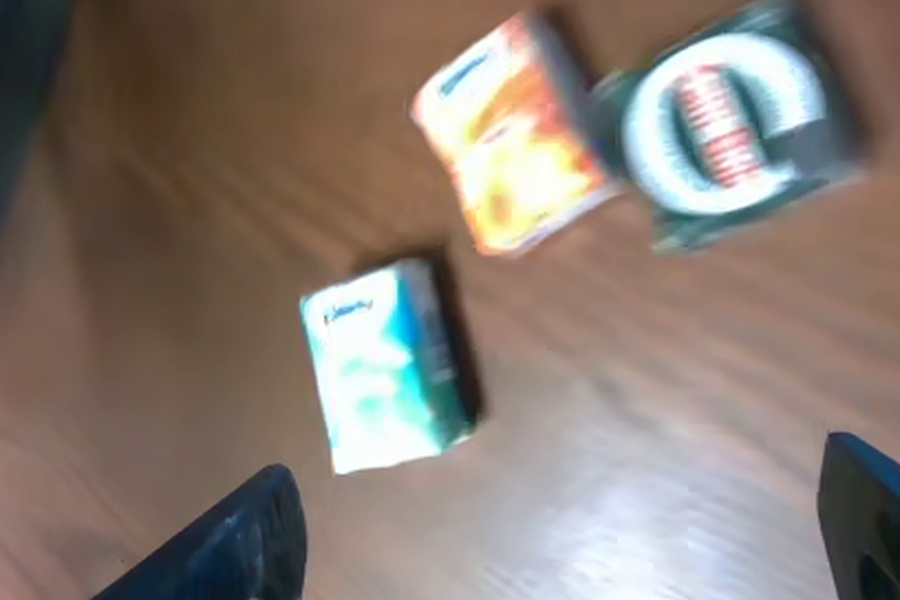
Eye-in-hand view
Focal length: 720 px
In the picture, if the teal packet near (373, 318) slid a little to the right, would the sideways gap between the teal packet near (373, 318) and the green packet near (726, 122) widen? no
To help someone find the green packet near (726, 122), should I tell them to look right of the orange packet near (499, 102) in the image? yes
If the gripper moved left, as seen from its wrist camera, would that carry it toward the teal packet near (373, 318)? yes
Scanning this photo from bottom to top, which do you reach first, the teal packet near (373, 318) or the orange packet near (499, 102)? the teal packet
